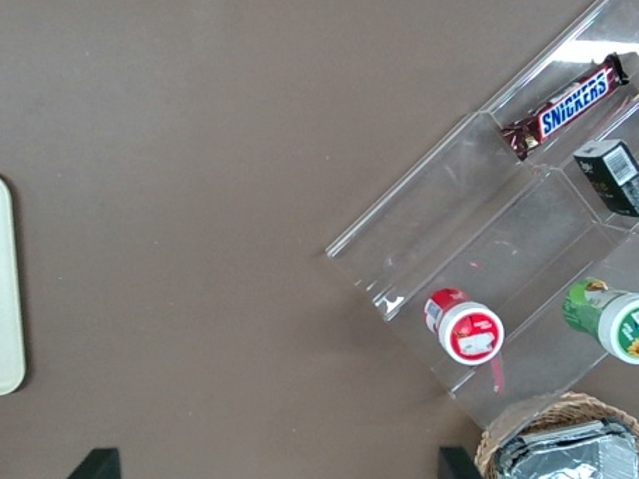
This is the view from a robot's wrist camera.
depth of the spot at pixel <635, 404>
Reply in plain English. The depth at the spot at pixel <635, 404> is 25.6 inches.
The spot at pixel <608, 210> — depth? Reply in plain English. The distance from the camera to the spot at pixel <608, 210> is 22.7 inches.
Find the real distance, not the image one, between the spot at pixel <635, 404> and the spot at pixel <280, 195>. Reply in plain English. The distance separating the spot at pixel <635, 404> and the spot at pixel <280, 195> is roughly 18.9 inches.
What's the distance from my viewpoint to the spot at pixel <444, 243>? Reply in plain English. The estimated depth of the spot at pixel <444, 243> from the camera is 24.1 inches.
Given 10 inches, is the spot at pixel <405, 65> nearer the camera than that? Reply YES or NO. NO
